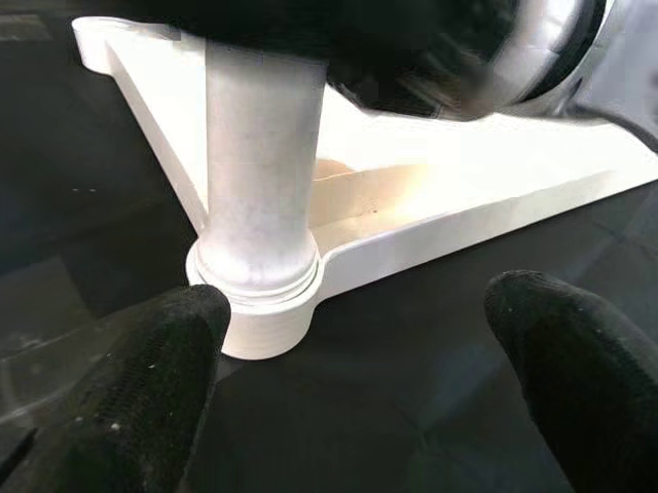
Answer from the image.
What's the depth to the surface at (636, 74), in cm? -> about 12.8 centimetres
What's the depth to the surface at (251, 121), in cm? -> about 12.2 centimetres
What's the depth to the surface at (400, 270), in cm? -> about 23.6 centimetres
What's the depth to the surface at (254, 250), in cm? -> about 15.5 centimetres
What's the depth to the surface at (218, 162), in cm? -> about 13.6 centimetres
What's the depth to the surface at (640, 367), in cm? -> about 6.1 centimetres
